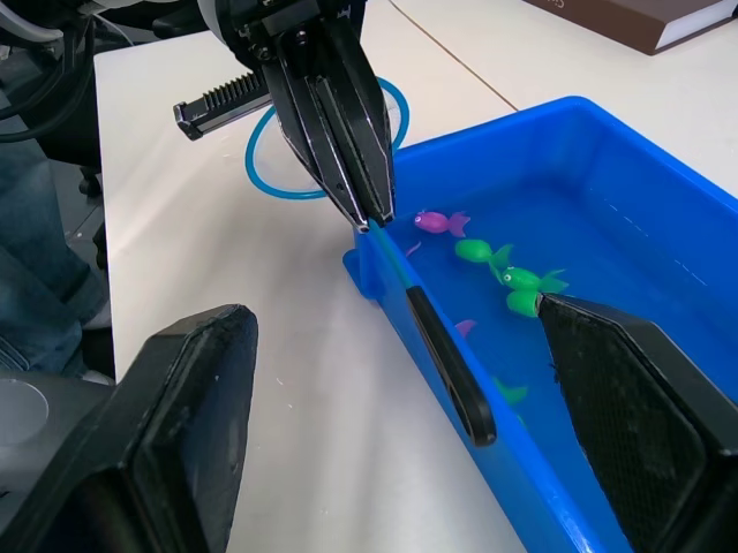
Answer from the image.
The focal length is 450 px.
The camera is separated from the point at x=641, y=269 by 27.9 centimeters.
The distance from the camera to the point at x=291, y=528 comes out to 20.9 centimeters.
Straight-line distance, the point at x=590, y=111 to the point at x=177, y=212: 30.3 centimeters.
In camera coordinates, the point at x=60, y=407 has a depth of 35.5 centimeters.
